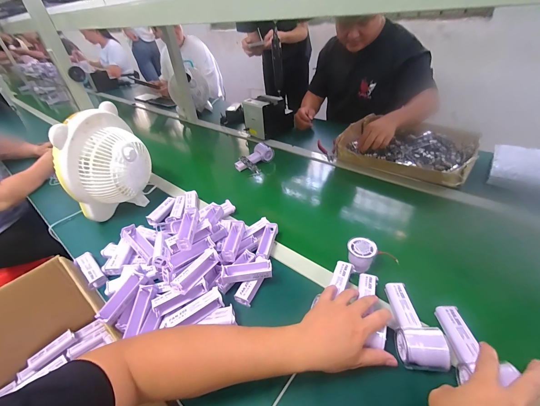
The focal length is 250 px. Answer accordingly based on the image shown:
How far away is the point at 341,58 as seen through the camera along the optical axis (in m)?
1.219

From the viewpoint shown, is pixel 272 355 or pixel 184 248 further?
pixel 184 248

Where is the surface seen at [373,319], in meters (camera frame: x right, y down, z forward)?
(0.154, 0.174, 0.380)

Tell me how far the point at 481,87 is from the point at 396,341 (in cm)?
183.5

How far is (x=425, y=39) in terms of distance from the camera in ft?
5.429

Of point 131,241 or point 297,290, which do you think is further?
point 131,241

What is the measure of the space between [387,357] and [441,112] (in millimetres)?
1876

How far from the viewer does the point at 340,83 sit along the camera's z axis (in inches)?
49.87

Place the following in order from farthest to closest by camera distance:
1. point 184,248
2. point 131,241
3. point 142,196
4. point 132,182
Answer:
point 142,196, point 132,182, point 131,241, point 184,248

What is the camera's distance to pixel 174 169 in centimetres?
195.6

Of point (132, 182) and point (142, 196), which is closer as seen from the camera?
point (132, 182)

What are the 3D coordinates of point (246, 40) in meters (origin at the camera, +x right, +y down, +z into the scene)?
(-0.126, -0.857, 1.343)

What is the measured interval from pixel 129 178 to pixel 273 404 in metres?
0.609

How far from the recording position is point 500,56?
1452 mm

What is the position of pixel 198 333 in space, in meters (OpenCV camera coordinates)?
(-0.096, 0.177, 0.344)

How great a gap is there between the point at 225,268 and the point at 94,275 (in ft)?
1.008

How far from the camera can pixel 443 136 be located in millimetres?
853

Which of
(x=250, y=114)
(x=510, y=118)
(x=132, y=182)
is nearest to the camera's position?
(x=132, y=182)

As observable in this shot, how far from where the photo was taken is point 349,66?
120.6 cm

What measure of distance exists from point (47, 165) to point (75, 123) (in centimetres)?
49.6

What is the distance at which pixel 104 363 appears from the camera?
29.0cm

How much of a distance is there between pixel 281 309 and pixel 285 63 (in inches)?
62.59

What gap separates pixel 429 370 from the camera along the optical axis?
1.223ft
